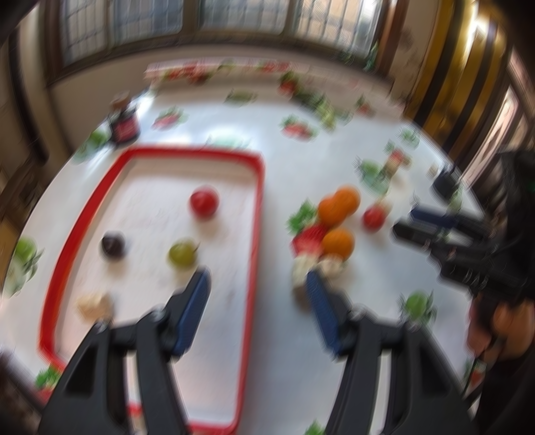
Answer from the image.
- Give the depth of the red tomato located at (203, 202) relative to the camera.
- Around 8.1 in.
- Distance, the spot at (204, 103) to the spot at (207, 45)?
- Around 36.3 in.
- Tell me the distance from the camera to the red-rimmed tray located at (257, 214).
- Around 8.2 in.
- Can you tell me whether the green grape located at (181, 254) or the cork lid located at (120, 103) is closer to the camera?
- The green grape.
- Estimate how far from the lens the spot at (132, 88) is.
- Around 41.2 in.
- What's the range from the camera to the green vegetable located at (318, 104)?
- Around 17.2 in.
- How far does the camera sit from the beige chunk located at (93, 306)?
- Around 4.8 in.
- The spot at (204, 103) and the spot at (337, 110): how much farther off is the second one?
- Around 2.9 in.
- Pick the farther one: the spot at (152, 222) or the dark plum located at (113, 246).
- The spot at (152, 222).
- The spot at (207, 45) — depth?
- Around 34.9 in.
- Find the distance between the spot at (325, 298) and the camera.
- Around 3.5 in.
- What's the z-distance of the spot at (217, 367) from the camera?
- Around 5.4 in.
